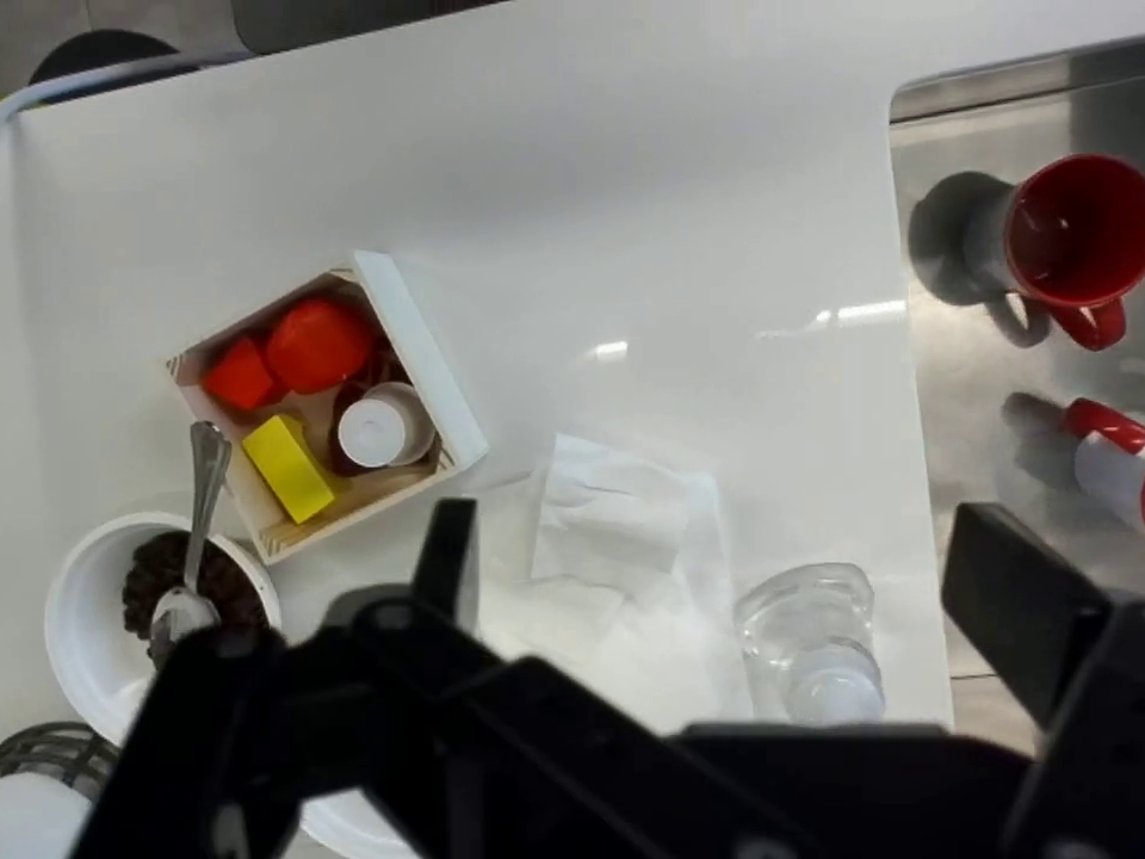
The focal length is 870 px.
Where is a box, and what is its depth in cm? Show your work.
Pixel: (365, 284)
Edge pixels: (272, 302), (379, 509)
Apparent size = √((379 − 272)² + (509 − 302)²) = 233 px
Physical size ≈ 13.3 cm
Distance = focal length × physical size / apparent size = 870 × 13.3 / 233 = 49.7 cm
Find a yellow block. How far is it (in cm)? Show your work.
Pixel: (276, 449)
Edge pixels: (262, 423), (321, 509)
Apparent size = √((321 − 262)² + (509 − 423)²) = 104 px
Physical size ≈ 6.1 cm
Distance = focal length × physical size / apparent size = 870 × 6.1 / 104 = 51.0 cm
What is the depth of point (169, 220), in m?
0.540
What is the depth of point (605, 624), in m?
0.523
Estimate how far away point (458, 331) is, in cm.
52.1
